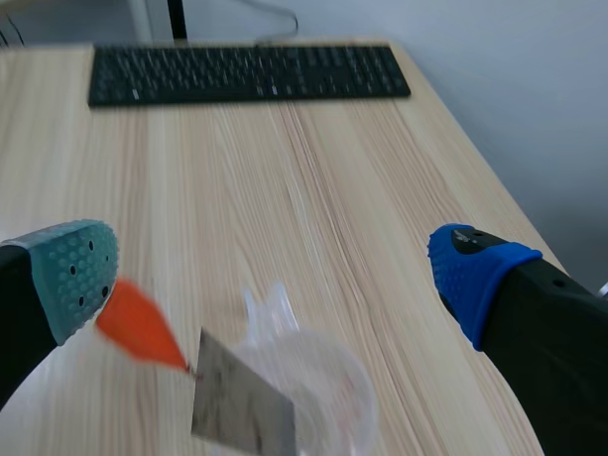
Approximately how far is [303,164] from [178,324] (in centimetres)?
22.1

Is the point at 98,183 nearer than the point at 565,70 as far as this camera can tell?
Yes

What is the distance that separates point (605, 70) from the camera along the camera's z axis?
1.710ft

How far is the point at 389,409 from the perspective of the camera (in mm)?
293

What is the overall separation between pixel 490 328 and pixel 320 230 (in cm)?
29.8

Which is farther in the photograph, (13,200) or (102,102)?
(102,102)

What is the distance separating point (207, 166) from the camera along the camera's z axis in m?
0.425

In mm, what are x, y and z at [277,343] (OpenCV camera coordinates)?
(-18, 76, 257)

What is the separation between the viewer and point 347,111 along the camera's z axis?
507mm

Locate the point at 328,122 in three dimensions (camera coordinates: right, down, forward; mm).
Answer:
(31, -133, 489)

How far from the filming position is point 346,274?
36.1cm

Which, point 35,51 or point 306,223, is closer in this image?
point 306,223

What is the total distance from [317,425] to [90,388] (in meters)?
0.168

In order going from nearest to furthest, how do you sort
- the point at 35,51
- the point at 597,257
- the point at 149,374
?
the point at 149,374
the point at 35,51
the point at 597,257

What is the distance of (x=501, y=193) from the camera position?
0.447 meters

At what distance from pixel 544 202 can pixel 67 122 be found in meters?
0.756

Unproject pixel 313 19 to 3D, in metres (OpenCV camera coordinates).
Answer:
(0.017, -0.362, 0.668)

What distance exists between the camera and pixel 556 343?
0.231ft

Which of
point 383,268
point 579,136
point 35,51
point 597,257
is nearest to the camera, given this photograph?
point 383,268

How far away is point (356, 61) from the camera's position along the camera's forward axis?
55.1 centimetres

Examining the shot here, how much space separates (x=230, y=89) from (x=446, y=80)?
362 millimetres

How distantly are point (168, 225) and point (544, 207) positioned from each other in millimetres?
661

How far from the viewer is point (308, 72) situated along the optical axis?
0.525 meters
